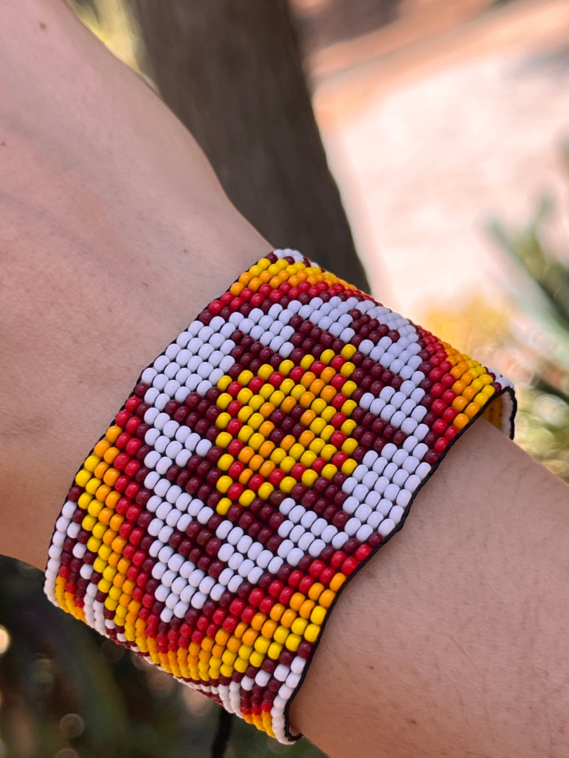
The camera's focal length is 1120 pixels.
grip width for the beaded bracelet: 4.0 centimeters
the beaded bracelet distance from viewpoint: 15.4 centimeters
